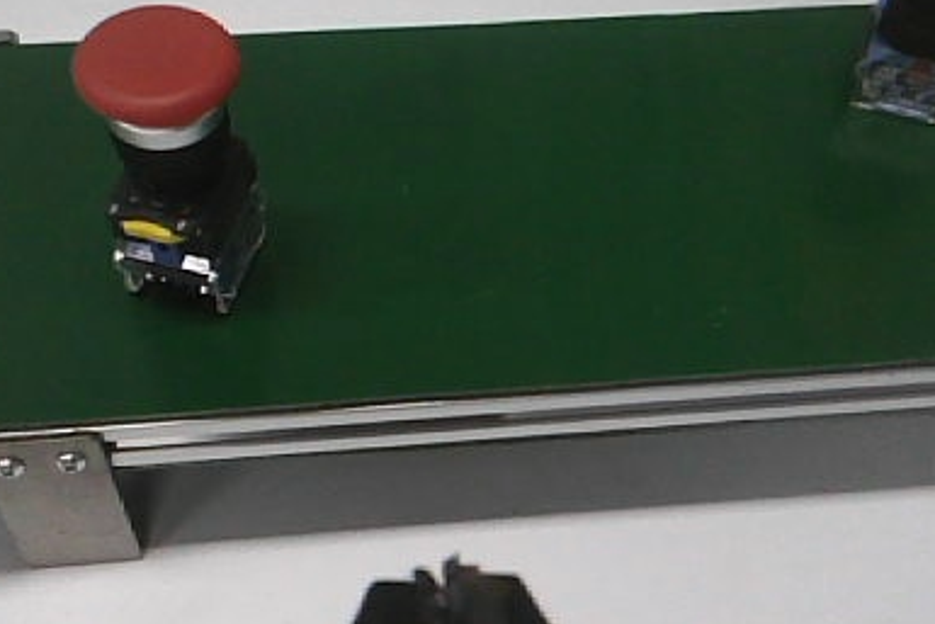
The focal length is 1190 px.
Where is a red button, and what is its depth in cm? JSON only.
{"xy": [156, 66], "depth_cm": 27.1}
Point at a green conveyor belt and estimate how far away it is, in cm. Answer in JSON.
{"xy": [571, 205], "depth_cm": 35.5}
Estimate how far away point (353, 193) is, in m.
0.356
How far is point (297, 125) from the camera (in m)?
0.372
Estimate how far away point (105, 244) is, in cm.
34.3
